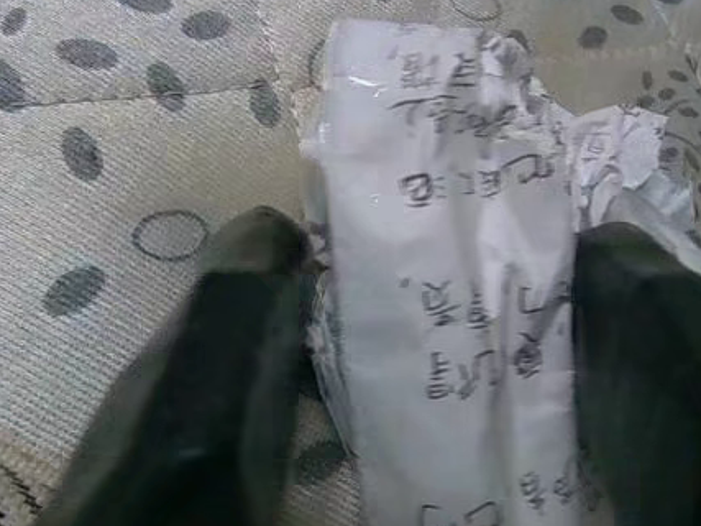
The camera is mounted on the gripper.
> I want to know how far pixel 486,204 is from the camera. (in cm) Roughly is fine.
9 centimeters.
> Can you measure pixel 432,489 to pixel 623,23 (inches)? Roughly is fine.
4 inches.
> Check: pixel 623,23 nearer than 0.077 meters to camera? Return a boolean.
False
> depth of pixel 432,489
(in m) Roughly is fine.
0.08 meters.
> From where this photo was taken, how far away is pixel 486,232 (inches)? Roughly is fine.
4 inches.
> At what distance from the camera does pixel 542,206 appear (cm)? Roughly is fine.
10 centimeters.
